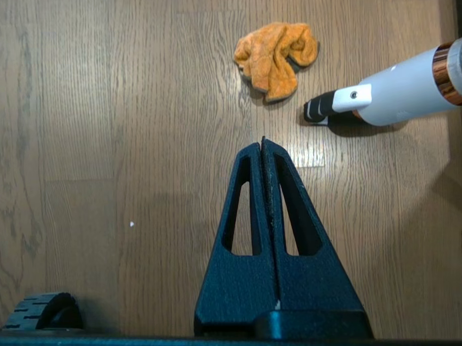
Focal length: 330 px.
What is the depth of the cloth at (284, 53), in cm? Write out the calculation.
True size ≈ 13.1 cm
Edges: (248, 78), (313, 35)
Apparent size = √((313 - 248)² + (78 - 35)²) = 78 px
Depth = focal length · true size / apparent size = 330 · 13.1 / 78 = 55.4 cm
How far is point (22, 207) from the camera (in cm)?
58.4
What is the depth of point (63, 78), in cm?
59.1
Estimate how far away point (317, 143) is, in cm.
57.2
